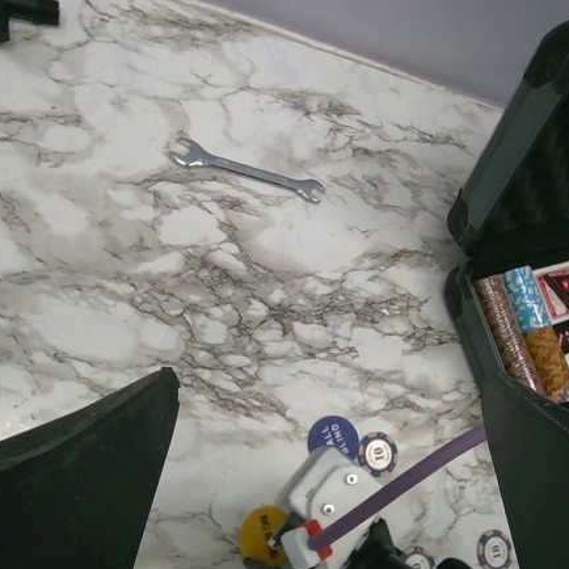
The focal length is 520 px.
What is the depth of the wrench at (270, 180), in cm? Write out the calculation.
Physical size ≈ 13.2 cm
Opposite edges: (186, 152), (318, 196)
Size in pixels = sqrt((318 - 186)^2 + (196 - 152)^2) = 139 px
Depth = focal length * physical size / size in pixels = 520 * 13.2 / 139 = 49.4 cm
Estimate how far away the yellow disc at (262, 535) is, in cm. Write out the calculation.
Physical size ≈ 3.9 cm
Opposite edges: (262, 508), (262, 561)
Size in pixels = 561 - 508 = 53 px
Depth = focal length * physical size / size in pixels = 520 * 3.9 / 53 = 38.3 cm
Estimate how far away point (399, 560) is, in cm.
31.6
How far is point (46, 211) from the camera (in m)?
0.413
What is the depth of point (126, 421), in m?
0.117
